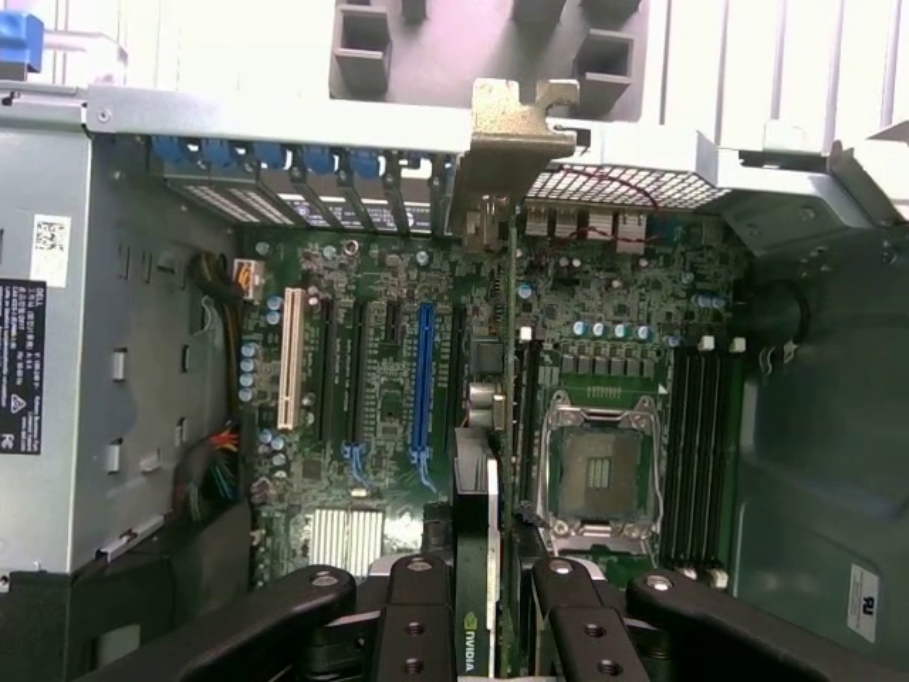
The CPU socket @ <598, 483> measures 3.0 inches across.
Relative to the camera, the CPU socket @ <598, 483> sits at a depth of 14.0 inches.
